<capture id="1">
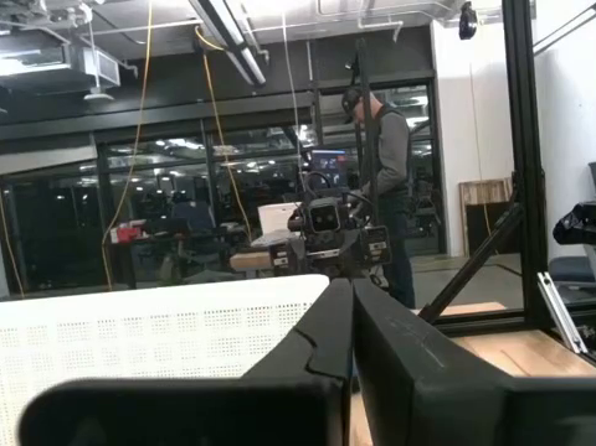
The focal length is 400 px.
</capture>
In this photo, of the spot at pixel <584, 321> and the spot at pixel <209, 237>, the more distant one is the spot at pixel <209, 237>.
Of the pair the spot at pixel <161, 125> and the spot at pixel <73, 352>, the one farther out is the spot at pixel <161, 125>.
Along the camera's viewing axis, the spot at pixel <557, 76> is 4.35 metres out.
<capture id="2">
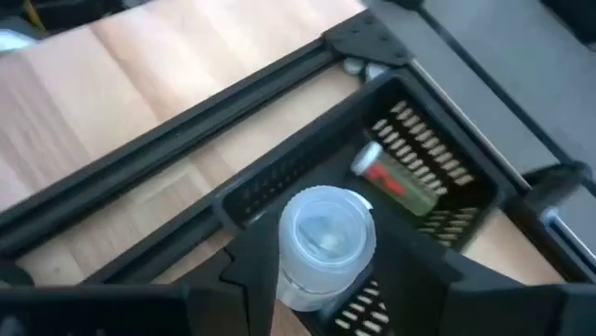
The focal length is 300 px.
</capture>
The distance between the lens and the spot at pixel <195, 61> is 0.22 metres.
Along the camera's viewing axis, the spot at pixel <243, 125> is 0.22 metres out.
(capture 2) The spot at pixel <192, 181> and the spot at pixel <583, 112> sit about 1.80 metres from each other.
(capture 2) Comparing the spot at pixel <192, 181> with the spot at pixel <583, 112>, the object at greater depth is the spot at pixel <583, 112>.
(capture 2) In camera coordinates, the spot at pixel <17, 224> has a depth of 0.14 metres.
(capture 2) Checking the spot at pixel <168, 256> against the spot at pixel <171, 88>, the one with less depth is the spot at pixel <168, 256>.
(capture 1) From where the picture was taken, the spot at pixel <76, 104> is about 4.98 metres away.
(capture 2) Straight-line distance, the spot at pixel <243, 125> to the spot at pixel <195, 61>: 0.06 metres.
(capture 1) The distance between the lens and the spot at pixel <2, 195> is 4.97 metres.
